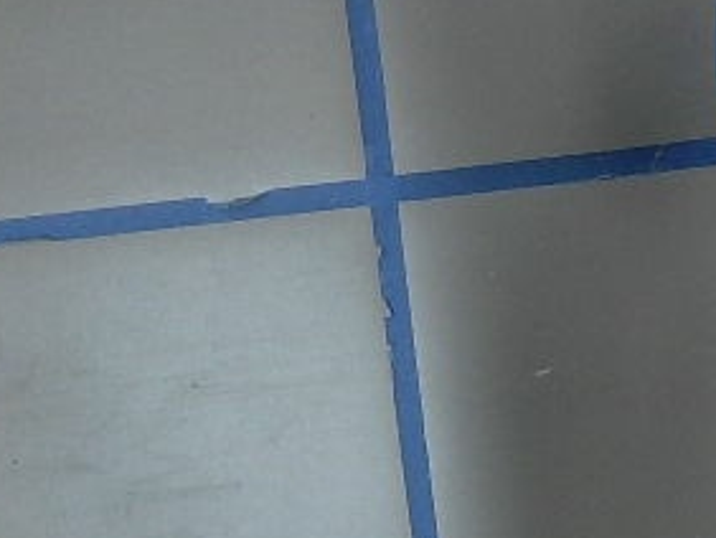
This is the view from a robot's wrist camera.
Does the surface at (x=394, y=409) sit beyond the 0.8 m mark from the camera? no
quick q: the surface at (x=377, y=239) under 0.2 m from the cam? no
If you stretched a string from the surface at (x=19, y=181) straight to the surface at (x=377, y=239), how long would it be (metres)? Just the number. 0.13
The surface at (x=105, y=455) to the surface at (x=85, y=97), how far (metres)? Just the number. 0.13
Can you measure the surface at (x=303, y=371) to the surface at (x=590, y=270) (metres)? Just the number. 0.11
